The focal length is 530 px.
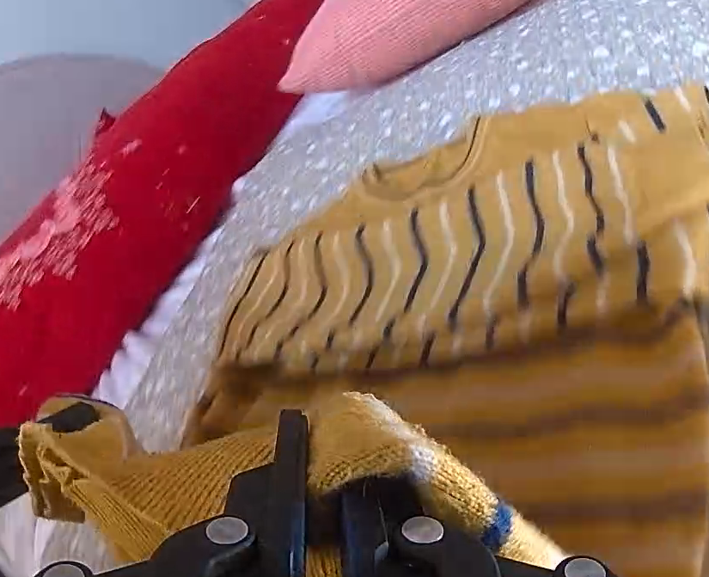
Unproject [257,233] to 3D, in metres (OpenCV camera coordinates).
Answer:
(-0.113, -0.064, 0.607)

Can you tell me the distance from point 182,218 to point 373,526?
2.218 feet

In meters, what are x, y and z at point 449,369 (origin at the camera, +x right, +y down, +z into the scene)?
(0.049, 0.041, 0.263)

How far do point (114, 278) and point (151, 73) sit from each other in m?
1.45

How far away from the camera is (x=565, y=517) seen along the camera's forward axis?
0.17 m

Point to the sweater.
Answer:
(493,254)

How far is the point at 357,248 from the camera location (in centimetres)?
35.6

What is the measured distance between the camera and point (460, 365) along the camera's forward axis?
260 mm

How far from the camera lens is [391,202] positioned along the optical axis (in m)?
0.42

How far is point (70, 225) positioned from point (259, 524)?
0.66m

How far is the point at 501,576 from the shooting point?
0.07m

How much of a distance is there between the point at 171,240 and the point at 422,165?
1.321 ft

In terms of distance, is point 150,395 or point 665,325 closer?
point 665,325

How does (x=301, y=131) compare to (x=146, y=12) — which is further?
(x=146, y=12)

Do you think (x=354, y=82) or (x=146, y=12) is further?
(x=146, y=12)

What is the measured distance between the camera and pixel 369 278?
0.34 meters

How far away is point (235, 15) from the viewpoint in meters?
2.17

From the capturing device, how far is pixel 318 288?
36.3cm
